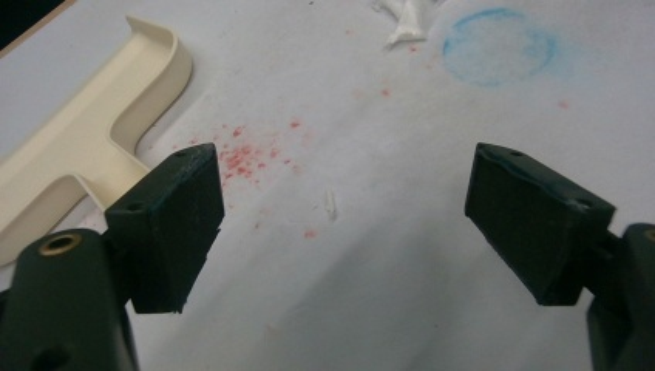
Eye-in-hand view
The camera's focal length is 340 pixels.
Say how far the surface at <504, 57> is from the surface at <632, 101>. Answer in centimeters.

Somewhere around 4.9 cm.

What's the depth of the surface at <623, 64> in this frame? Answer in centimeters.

The camera is 12.9 cm from the surface at <623, 64>.

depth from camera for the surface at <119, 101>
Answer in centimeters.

The camera is 22.0 cm from the surface at <119, 101>.

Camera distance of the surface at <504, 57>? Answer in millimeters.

It's about 147 mm away.

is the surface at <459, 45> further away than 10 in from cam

no

